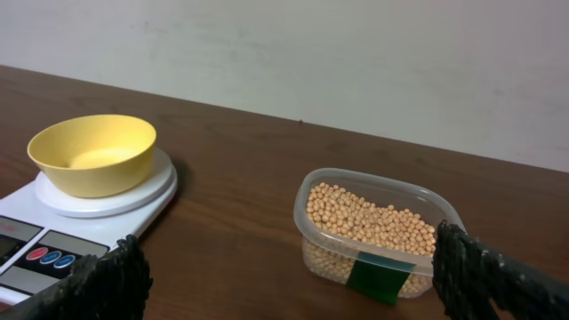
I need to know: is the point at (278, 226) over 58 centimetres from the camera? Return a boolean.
false
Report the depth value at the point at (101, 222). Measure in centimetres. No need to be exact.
Around 29 centimetres.
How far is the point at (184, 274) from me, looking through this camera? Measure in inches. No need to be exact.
That's 11 inches.
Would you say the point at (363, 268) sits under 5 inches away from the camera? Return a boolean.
false
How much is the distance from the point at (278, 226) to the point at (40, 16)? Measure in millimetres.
They're about 702 millimetres apart.
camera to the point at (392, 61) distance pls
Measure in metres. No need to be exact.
Somewhere near 0.52 metres.
